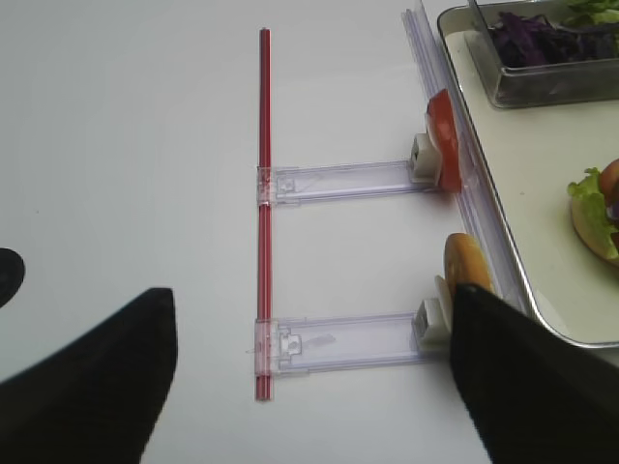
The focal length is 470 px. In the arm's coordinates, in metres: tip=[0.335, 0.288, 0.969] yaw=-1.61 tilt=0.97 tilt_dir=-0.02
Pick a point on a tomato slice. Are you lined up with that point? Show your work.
Tomato slice: pixel (441, 125)
Going straight down, the gripper lands at: (324, 445)
Error right in the picture ≈ 0.096 m
Error up in the picture ≈ 0.210 m
Picture right, in the arm's axes = (cos(yaw), sin(yaw)) = (cos(-1.61), sin(-1.61)) = (-0.039, -0.999)
Picture up, in the arm's axes = (-sin(yaw), cos(yaw)) = (0.999, -0.039)
Move = error right × picture right + error up × picture up = 0.096 × (-0.039, -0.999) + 0.210 × (0.999, -0.039) = (0.206, -0.104) m
Goal = tip + move = (0.335, 0.288) + (0.206, -0.104) = (0.541, 0.184) m
Length of the move = √(0.206² + (-0.104)²) = 0.231 m
Lined up (within 0.02 m)? 0.231 ≥ 0.02, so no
